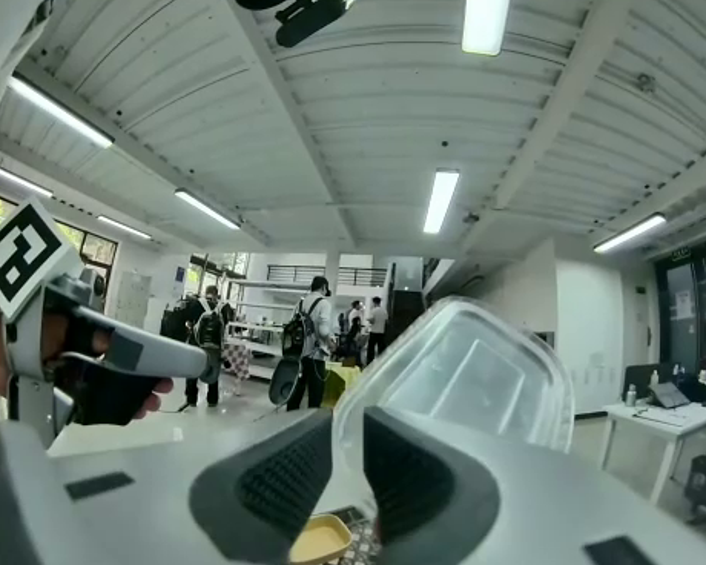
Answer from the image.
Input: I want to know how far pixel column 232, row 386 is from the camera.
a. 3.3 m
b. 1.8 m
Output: a
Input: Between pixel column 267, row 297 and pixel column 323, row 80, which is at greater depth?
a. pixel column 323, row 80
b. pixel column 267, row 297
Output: b
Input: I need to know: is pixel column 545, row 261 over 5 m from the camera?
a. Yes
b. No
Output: b
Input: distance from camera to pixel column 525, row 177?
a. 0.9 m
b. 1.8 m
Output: b
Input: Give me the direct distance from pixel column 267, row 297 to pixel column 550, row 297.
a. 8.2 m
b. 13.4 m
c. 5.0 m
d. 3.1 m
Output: c
